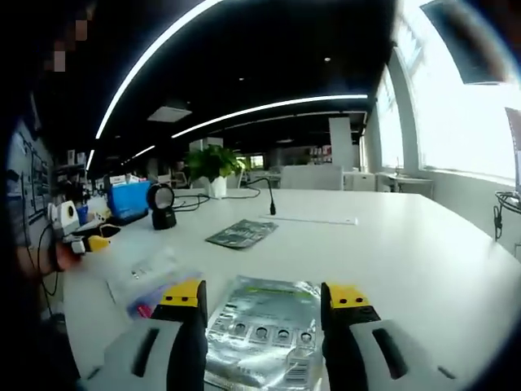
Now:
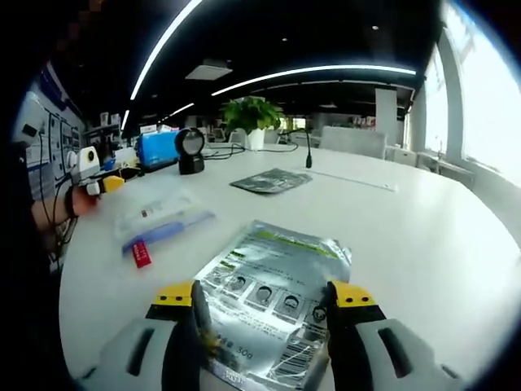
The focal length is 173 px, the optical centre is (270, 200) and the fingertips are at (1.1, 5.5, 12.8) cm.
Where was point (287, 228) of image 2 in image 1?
[266, 278]
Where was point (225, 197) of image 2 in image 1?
[204, 254]
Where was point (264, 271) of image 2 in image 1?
[256, 316]
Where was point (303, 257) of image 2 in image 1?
[284, 300]
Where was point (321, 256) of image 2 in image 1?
[298, 297]
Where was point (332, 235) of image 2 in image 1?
[304, 277]
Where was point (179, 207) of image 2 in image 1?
[167, 267]
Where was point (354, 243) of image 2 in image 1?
[324, 281]
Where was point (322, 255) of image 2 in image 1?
[299, 296]
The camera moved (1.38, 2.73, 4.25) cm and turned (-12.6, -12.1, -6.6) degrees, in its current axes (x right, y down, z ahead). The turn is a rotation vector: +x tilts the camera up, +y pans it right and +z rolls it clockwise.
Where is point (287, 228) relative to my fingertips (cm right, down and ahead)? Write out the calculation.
In image 1: (266, 278)
Lens distortion: small
Without the rotation = (266, 278) rotated by (12.6, 12.1, 6.6) degrees = (296, 237)
Parallax in x = 296 - 287 = 9 px, too small to triangulate
Depth ≈ 20.9 cm
Right of the camera = (x - centre x) * depth / focal length = (287 - 270) * 20.9 / 173 = 2.1 cm
Down from the camera = (y - centre y) * depth / focal length = (228 - 200) * 20.9 / 173 = 3.4 cm
From the fingertips = (right, down, depth) - fingertips = (2.1, 3.4, 20.9) - (1.1, 5.5, 12.8) = (1.0, -2.1, 8.1) cm
Would closing now pinch that exact spot? no
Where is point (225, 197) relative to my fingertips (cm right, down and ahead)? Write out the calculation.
In image 1: (204, 254)
Lens distortion: too large to triangulate
Depth ≈ 29.7 cm
Right of the camera ≈ -8.0 cm
Down from the camera ≈ -0.6 cm
From the fingertips = (right, down, depth) - fingertips = (-8.0, -0.6, 29.7) - (1.1, 5.5, 12.8) = (-9.1, -6.1, 16.9) cm
Would closing now pinch that exact spot? no
